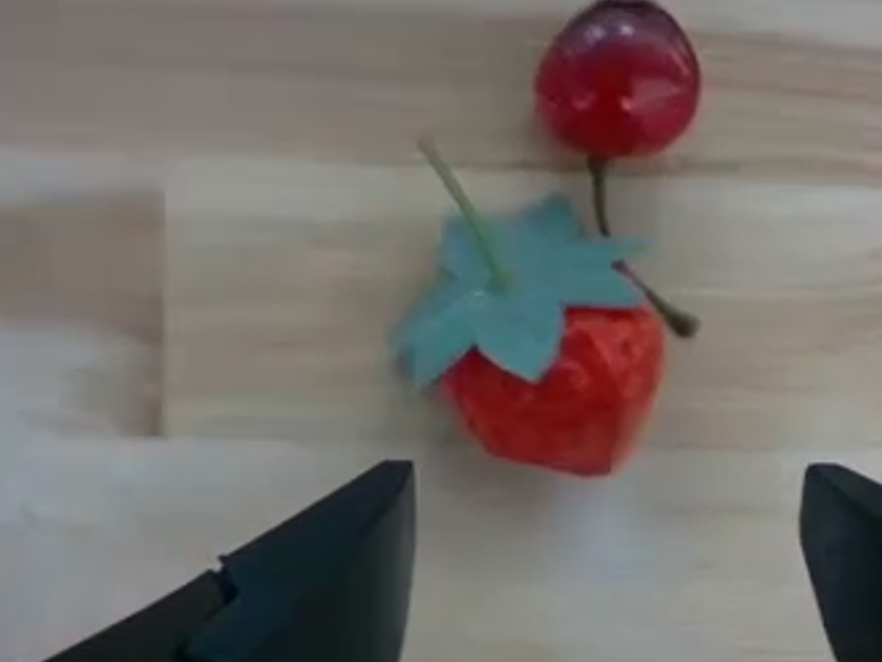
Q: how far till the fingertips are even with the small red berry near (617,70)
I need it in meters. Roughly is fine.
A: 0.03 metres more.
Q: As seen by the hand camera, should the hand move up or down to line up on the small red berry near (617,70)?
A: Up, in the camera frame.
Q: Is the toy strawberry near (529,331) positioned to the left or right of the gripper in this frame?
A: The toy strawberry near (529,331)? left.
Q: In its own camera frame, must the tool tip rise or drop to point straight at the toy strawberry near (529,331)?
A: Move up in the image.
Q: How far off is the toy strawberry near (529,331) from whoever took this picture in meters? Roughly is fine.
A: 0.11 metres.
